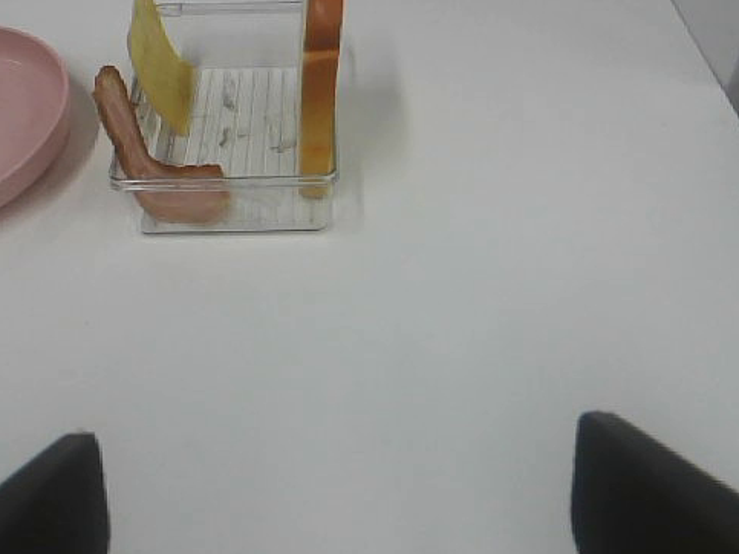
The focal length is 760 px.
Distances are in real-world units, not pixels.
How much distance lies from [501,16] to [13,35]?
37.7 cm

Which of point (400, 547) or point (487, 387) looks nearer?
point (400, 547)

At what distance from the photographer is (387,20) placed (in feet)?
2.048

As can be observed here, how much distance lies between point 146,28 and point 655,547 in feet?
1.598

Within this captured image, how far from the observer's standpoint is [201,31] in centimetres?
56.0

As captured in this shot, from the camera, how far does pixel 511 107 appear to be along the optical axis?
1.815ft

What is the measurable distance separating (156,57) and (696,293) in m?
0.371

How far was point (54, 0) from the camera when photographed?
63.5 cm

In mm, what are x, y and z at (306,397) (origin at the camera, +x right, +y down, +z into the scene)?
(-33, 63, 396)

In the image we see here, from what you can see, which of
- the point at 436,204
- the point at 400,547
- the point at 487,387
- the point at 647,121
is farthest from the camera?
the point at 647,121

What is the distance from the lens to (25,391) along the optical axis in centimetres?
39.5

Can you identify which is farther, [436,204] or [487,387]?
[436,204]

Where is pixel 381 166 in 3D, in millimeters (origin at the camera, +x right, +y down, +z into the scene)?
(8, -74, 513)

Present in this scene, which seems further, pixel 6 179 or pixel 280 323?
pixel 6 179

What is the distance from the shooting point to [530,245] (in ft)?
1.537

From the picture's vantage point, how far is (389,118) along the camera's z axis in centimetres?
54.4

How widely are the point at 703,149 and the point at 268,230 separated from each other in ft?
0.969

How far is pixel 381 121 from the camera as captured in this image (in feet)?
1.781

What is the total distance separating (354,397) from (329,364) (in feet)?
0.079

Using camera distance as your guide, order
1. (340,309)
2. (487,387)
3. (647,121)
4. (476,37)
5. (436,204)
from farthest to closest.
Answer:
(476,37) → (647,121) → (436,204) → (340,309) → (487,387)

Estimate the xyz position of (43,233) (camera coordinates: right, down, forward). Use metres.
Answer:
(-0.203, -0.027, 0.468)

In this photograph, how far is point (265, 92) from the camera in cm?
56.0

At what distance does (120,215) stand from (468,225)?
0.220 m
